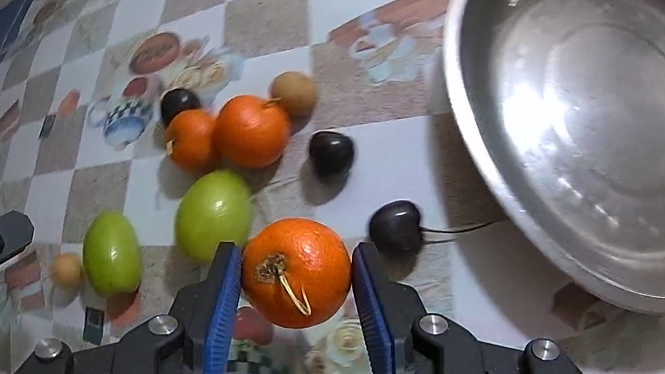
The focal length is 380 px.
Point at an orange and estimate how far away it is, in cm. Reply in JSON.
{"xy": [295, 265], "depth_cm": 10.6}
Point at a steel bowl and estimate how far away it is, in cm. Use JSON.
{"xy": [612, 107], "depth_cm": 15.8}
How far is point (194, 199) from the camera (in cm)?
18.4
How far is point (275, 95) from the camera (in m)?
0.207
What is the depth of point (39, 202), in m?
0.279
